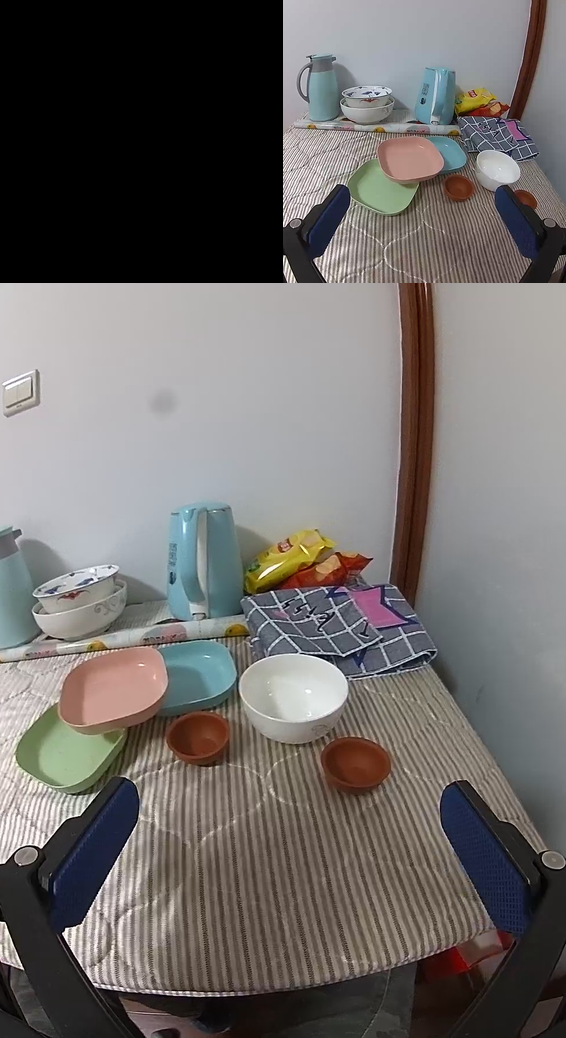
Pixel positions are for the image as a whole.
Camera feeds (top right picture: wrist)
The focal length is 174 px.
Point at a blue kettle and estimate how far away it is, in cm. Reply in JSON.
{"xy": [436, 95], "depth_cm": 54.6}
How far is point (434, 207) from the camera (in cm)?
34.7
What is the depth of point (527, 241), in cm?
6.2
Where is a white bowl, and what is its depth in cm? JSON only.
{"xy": [497, 169], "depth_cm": 43.3}
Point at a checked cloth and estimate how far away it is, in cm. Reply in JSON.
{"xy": [496, 135], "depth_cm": 55.1}
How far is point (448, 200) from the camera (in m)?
0.366
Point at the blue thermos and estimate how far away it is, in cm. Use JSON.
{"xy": [320, 87], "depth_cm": 50.0}
